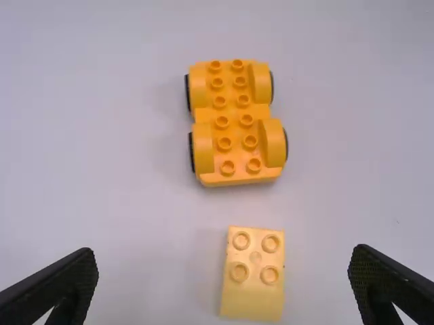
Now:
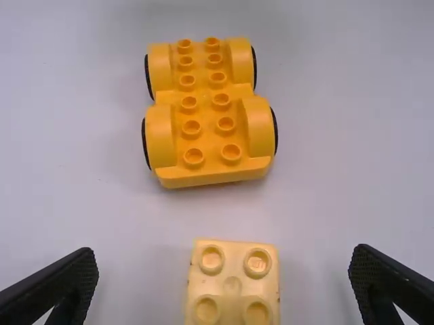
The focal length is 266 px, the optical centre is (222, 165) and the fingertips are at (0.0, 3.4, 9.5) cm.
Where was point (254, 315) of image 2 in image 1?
[269, 275]
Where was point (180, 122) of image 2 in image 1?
[216, 138]
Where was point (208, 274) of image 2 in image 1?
[239, 249]
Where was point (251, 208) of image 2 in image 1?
[266, 202]
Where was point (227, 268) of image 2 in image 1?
[252, 246]
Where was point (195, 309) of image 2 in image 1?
[232, 271]
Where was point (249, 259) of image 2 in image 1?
[266, 241]
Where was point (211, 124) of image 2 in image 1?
[239, 141]
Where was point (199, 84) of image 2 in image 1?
[228, 104]
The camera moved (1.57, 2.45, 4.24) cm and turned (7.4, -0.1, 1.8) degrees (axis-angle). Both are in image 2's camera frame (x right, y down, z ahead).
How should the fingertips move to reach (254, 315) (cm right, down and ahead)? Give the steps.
Same point in image 1: (269, 275)
Lens distortion: small
Corrected for the turn = (269, 275) rotated by (-7.4, 0.1, -1.8) degrees = (277, 316)
Shift in x = 277 − 254 = 23 px
Pixels from centre = 277 − 222 = 55 px
Depth = (focal length × move right − pixels from centre × move ahead) ÷ shift = (266 × 1.57 − 55 × 4.24) ÷ 23 = (417.62 − 233.2) ÷ 23 = 184.42 ÷ 23 = 8.0 cm
Right of the camera = (x − centre x) × depth ÷ focal length = (254 − 222) × 8.0 ÷ 266 = 1.0 cm
Down from the camera = (y − centre y) × depth ÷ focal length = (315 − 165) × 8.0 ÷ 266 = 4.5 cm
Offset = (right, down, depth) − fingertips = (1.0, 4.5, 8.0) − (0.0, 3.4, 9.5) = (1.0, 1.1, -1.5) cm
Would closing now pinch that exact spot? yes
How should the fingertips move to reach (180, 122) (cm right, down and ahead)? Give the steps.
Same point in image 1: (216, 138)
Lens distortion: small
Corrected for the turn = (216, 138) rotated by (-7.4, 0.1, -1.8) degrees = (216, 173)
Shift in y = 173 − 122 = 51 px
Pixels from centre = 173 − 165 = 8 px
Depth = (focal length × move down − pixels from centre × move ahead) ÷ shift = (266 × 2.45 − 8 × 4.24) ÷ 51 = (651.7 − 33.92) ÷ 51 = 617.78 ÷ 51 = 12.1 cm
Right of the camera = (x − centre x) × depth ÷ focal length = (180 − 222) × 12.1 ÷ 266 = -1.9 cm
Down from the camera = (y − centre y) × depth ÷ focal length = (122 − 165) × 12.1 ÷ 266 = -2.0 cm
Offset = (right, down, depth) − fingertips = (-1.9, -2.0, 12.1) − (0.0, 3.4, 9.5) = (-1.9, -5.4, 2.6) cm
Would closing now pinch that exact spot? no
